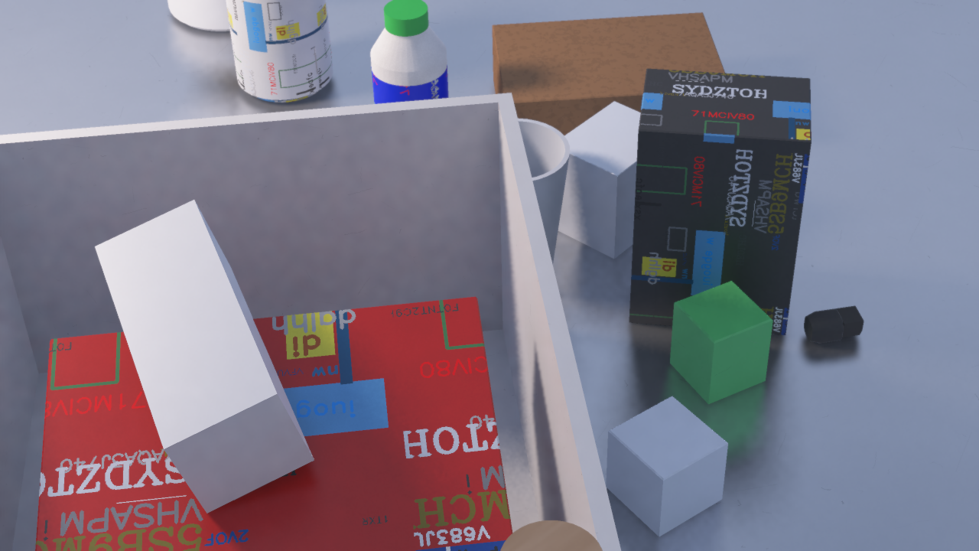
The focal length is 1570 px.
What's the as-the-crow-flies distance from the block at (201,358) to the box at (718,189)?
1: 34.0 centimetres
2: 19.0 centimetres
Answer: 1: 34.0 centimetres
distance camera the plug at (833,324)
1: 175.2 centimetres
2: 94.9 centimetres
3: 323.4 centimetres
4: 51.4 centimetres
Answer: 2: 94.9 centimetres
Is it more than 30 centimetres from the camera to the block at (201,358)?
1: Yes
2: No
Answer: 1: Yes
I want to know how far point (381,298) is from the camera.
1: 59.5 centimetres
2: 94.3 centimetres
Answer: 2: 94.3 centimetres
